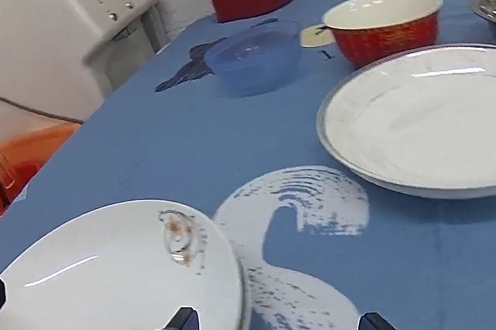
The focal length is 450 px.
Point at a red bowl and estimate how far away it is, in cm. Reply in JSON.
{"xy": [412, 23], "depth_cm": 33.3}
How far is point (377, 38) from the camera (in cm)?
34.5
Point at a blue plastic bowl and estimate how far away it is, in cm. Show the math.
Position in the image: (258, 58)
Endpoints: (216, 75), (300, 44)
Span in pixels = sqrt((300 - 216)^2 + (75 - 44)^2) = 90 px
Physical span ≈ 8.5 cm
Distance from the camera = focal length * physical span / span in pixels = 450 * 8.5 / 90 = 42.5 cm
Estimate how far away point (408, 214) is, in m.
0.248
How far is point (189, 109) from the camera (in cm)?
46.0
